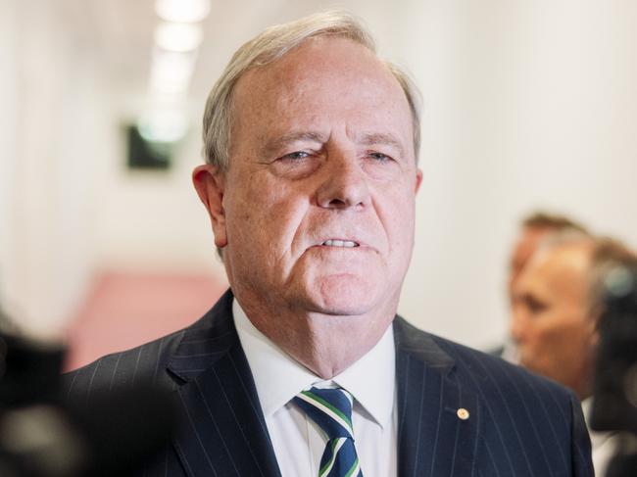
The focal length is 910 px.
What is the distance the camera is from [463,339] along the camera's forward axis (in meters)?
5.98

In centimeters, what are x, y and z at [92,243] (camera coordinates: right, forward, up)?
(-398, 1606, -9)

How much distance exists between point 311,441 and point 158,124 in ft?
72.0

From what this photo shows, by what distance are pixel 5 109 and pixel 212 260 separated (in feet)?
39.5

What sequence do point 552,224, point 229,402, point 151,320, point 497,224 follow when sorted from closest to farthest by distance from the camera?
point 229,402 < point 552,224 < point 497,224 < point 151,320

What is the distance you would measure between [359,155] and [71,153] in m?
9.93

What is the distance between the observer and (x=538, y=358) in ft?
9.62

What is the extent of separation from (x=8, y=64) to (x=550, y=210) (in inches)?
147

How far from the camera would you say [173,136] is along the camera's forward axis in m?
23.1

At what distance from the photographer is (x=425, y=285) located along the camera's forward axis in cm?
659

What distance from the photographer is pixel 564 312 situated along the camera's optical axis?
9.62ft

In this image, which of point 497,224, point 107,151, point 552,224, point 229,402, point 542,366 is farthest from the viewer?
point 107,151

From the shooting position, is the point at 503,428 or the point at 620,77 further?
the point at 620,77

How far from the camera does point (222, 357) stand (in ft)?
4.84

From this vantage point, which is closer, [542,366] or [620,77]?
[542,366]

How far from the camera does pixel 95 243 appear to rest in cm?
1716

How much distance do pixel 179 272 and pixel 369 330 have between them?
66.7 feet

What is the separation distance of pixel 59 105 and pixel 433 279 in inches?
188

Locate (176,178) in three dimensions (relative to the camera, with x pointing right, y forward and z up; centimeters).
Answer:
(-358, 2308, 151)

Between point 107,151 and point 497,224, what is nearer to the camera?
point 497,224

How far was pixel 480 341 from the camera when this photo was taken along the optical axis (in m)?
5.69

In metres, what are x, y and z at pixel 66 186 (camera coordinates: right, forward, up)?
(-2.90, 10.50, 0.60)

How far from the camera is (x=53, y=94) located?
29.0ft
